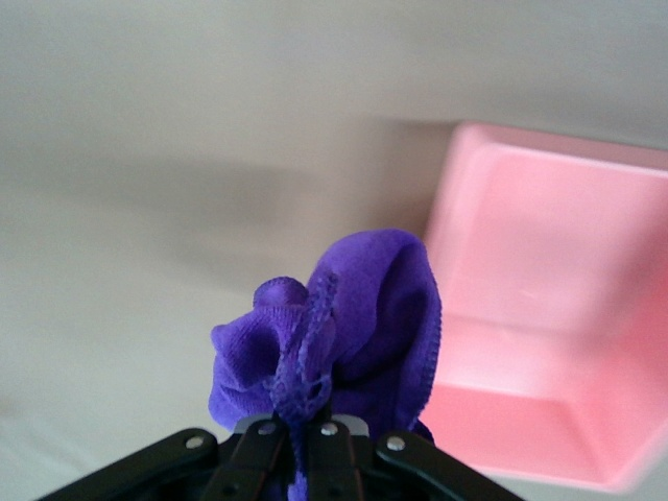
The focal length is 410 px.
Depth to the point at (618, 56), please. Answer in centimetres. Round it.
About 29 cm from the camera.
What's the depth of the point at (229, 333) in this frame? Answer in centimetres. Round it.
Roughly 19 cm.
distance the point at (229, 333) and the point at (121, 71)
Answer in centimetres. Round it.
Approximately 26 cm.
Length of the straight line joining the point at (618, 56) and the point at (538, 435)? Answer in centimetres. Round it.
Looks like 38 cm.
